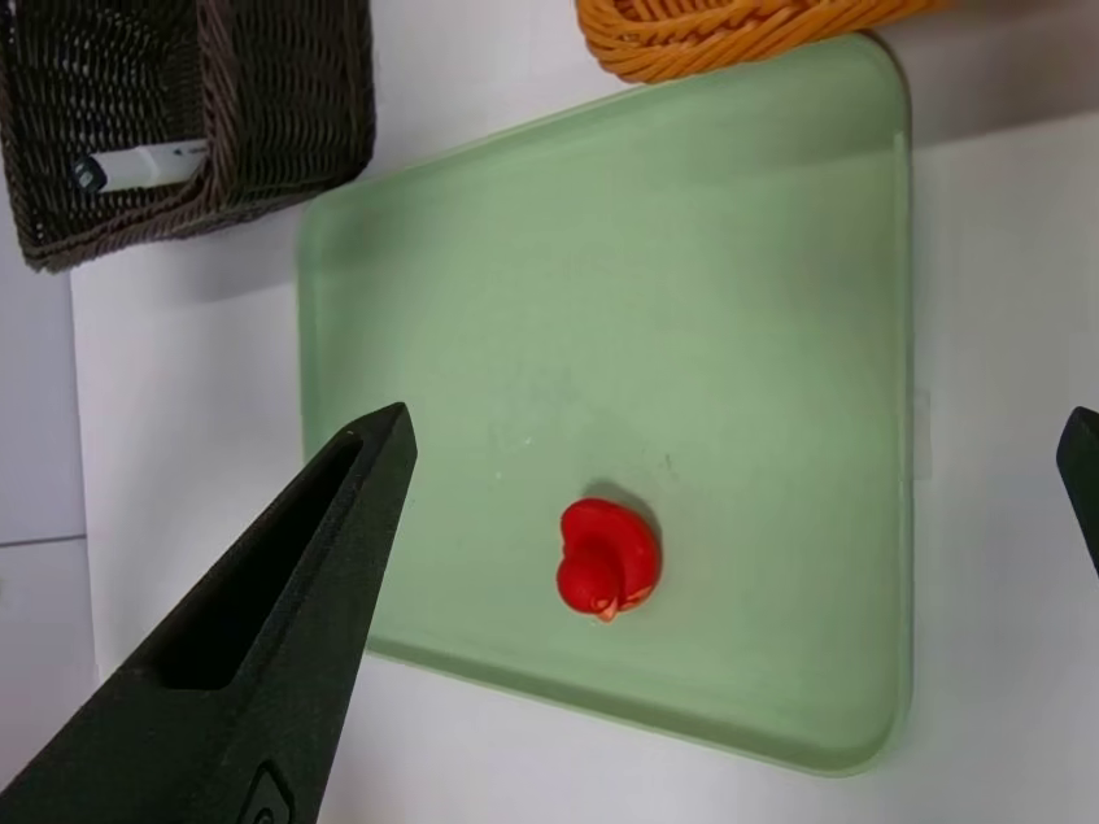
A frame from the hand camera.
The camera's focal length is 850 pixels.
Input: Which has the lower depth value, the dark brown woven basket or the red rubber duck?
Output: the red rubber duck
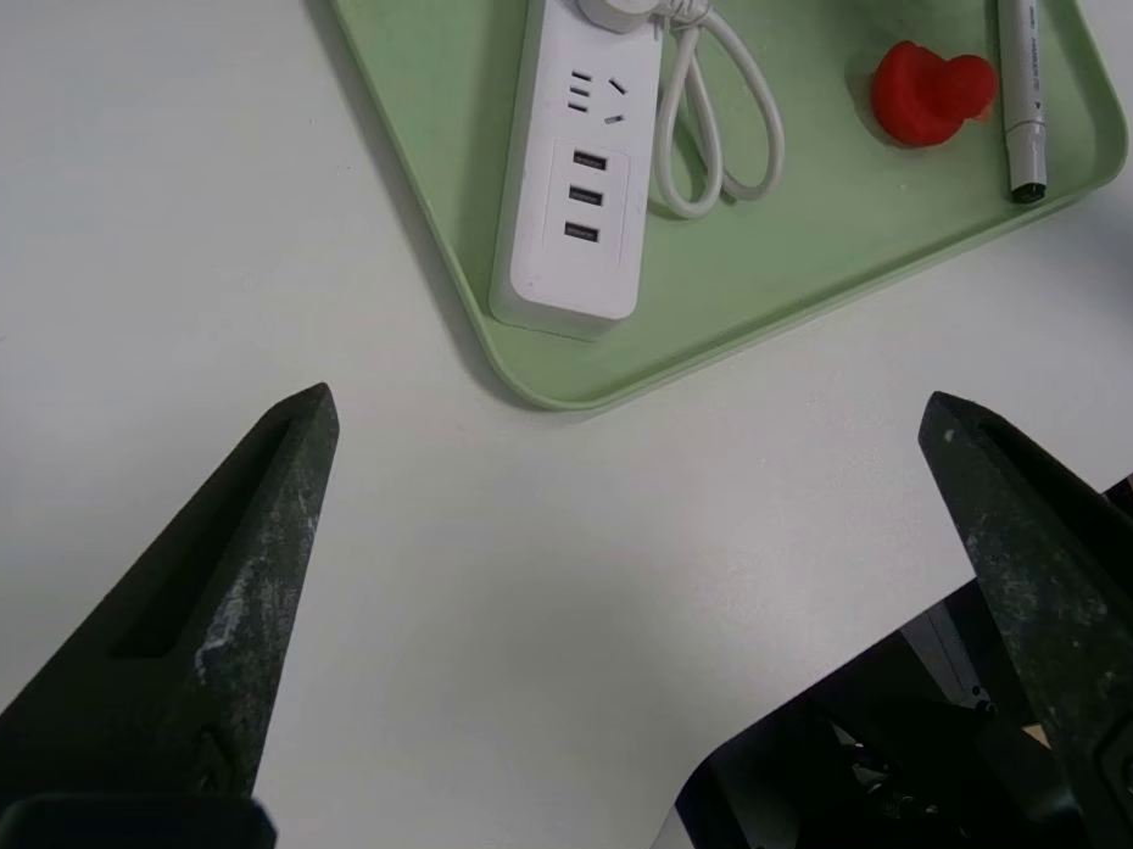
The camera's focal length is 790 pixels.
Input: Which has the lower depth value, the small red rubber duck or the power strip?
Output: the power strip
